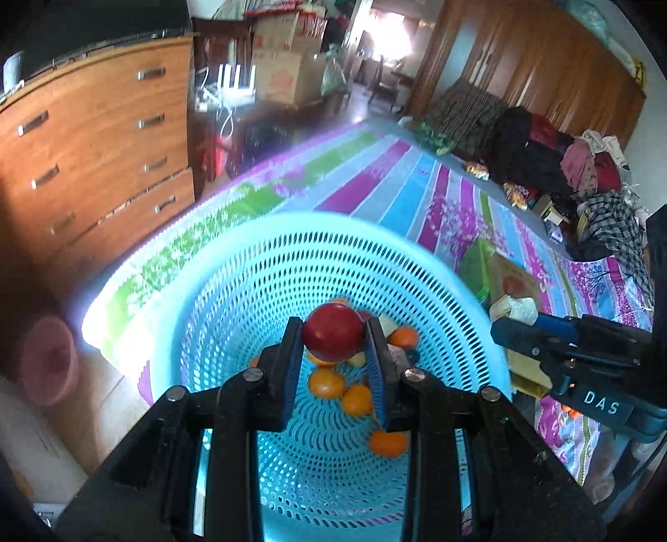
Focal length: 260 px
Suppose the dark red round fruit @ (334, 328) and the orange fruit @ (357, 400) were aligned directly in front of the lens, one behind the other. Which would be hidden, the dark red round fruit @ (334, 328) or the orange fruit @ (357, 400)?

the orange fruit

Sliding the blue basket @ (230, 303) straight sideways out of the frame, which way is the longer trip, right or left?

right

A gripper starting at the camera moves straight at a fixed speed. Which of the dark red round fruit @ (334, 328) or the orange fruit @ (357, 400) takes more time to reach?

the orange fruit

